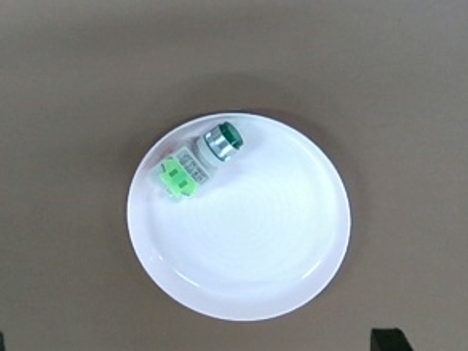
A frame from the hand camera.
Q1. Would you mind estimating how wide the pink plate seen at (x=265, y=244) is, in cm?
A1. Probably around 18.5 cm.

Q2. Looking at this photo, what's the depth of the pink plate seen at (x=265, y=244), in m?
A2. Close to 0.523 m.

